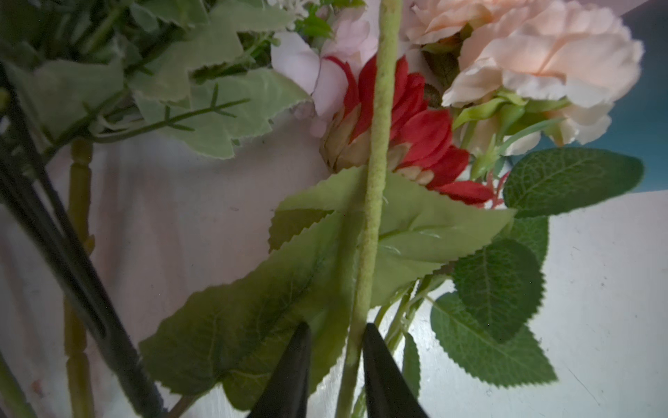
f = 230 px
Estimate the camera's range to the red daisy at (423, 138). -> 8.5cm
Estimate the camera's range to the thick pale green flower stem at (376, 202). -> 8.6cm
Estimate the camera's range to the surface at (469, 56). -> 12.2cm
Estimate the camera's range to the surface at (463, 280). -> 9.3cm
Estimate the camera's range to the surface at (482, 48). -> 11.5cm
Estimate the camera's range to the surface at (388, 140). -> 8.5cm
